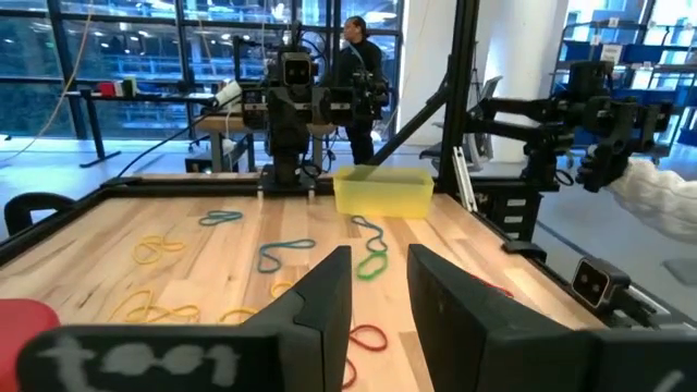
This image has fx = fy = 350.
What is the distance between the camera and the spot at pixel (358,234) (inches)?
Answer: 23.3 in
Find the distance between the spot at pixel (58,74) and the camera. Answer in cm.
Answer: 390.9 cm
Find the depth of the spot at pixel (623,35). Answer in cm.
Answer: 380.8 cm
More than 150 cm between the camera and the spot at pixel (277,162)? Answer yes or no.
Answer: no
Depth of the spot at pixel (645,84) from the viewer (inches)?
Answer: 149.6 in
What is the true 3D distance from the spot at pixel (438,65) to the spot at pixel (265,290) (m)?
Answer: 4.032 m
